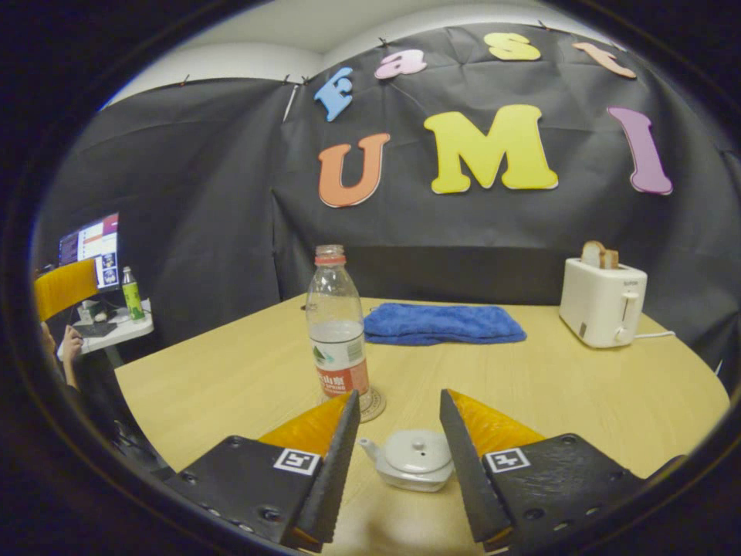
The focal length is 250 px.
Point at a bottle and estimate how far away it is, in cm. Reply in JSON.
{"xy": [334, 317], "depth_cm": 23.7}
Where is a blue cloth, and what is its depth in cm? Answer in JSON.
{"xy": [400, 323], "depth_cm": 53.2}
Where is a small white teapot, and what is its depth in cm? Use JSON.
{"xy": [414, 462], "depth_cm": 12.9}
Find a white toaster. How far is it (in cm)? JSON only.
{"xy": [602, 300], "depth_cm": 33.0}
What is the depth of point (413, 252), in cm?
74.1
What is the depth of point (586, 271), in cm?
38.9
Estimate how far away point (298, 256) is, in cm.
99.8
